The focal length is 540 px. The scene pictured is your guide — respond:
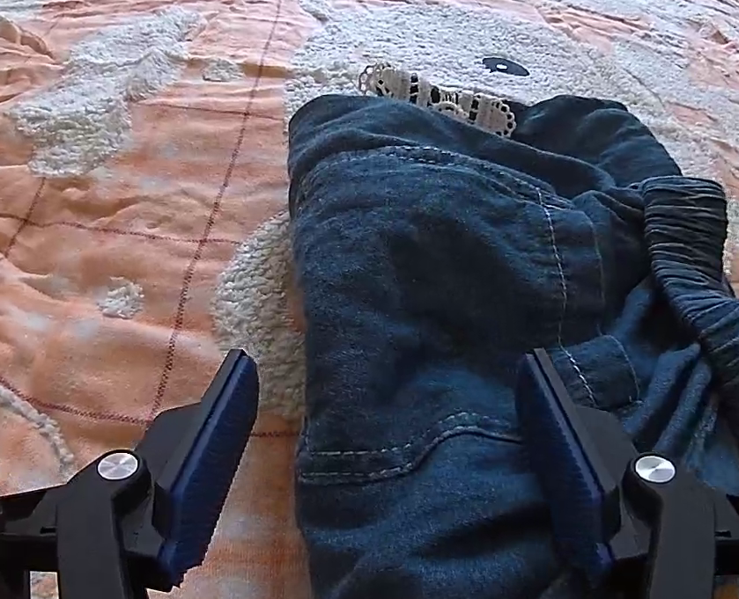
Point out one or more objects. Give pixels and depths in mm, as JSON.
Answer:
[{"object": "pants", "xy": [472, 330], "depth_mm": 136}, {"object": "bed", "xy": [33, 198], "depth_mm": 191}]

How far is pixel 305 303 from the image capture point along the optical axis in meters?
0.14

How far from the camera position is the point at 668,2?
505 mm

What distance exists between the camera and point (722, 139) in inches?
12.30

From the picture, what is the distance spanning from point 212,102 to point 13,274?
0.421 ft

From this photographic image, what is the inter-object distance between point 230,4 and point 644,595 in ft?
1.24

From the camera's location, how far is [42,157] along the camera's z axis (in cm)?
20.3

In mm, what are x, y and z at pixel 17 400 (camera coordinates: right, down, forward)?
(-109, 35, 142)

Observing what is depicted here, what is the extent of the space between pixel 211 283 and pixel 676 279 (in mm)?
153

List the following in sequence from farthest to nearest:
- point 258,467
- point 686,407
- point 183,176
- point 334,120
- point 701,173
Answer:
point 701,173 → point 183,176 → point 334,120 → point 258,467 → point 686,407

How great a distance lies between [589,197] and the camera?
0.17 meters

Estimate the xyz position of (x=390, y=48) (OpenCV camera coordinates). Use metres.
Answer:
(0.013, -0.153, 0.307)

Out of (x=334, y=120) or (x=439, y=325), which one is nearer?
(x=439, y=325)

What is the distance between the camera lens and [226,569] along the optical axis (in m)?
0.13

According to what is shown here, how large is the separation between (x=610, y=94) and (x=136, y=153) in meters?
0.29

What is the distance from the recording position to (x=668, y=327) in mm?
139

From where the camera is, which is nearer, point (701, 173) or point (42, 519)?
point (42, 519)

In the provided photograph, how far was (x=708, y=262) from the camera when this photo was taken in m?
0.15
